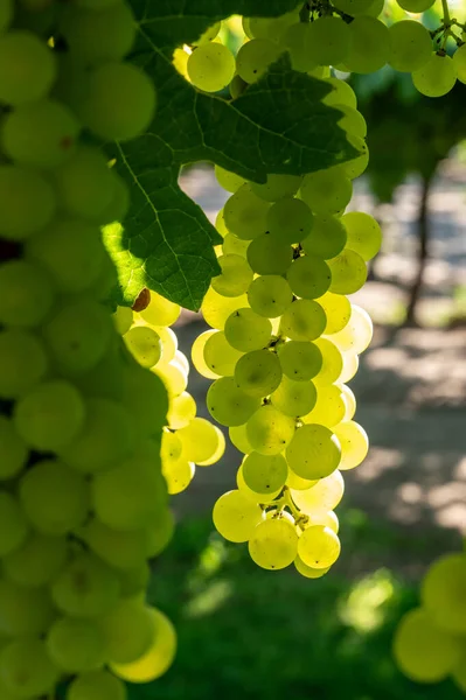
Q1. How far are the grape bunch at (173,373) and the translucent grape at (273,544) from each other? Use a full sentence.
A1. From the grape bunch at (173,373) to the translucent grape at (273,544) it is 70 mm.

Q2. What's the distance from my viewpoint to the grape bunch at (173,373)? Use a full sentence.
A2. Measured from the camera, the grape bunch at (173,373) is 467 mm away.

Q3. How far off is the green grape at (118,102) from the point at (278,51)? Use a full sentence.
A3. The straight-line distance between the point at (278,51) and the green grape at (118,102) is 87 mm.

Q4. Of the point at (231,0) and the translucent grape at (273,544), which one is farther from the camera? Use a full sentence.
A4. Comparing the translucent grape at (273,544) with the point at (231,0), the object at greater depth is the translucent grape at (273,544).

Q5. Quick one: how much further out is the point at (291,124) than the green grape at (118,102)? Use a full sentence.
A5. Along the optical axis, the point at (291,124) is offset behind the green grape at (118,102) by 71 mm.

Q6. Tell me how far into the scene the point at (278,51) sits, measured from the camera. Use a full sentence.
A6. The depth of the point at (278,51) is 385 mm.

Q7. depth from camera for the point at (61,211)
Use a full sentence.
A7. Looking through the camera, the point at (61,211) is about 312 mm away.

